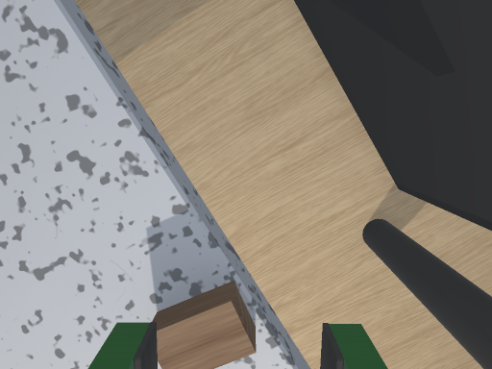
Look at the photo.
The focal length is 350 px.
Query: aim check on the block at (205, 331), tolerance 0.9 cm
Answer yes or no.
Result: No.
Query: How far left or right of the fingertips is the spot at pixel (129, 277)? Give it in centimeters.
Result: 6.1 cm to the left.
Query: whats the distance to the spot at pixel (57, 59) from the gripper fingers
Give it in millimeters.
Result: 160 mm.
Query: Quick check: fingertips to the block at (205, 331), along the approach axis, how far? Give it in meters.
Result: 0.029 m.
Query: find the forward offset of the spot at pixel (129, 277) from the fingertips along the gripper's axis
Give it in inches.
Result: 2.1 in.
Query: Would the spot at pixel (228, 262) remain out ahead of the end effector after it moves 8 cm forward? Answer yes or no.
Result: No.
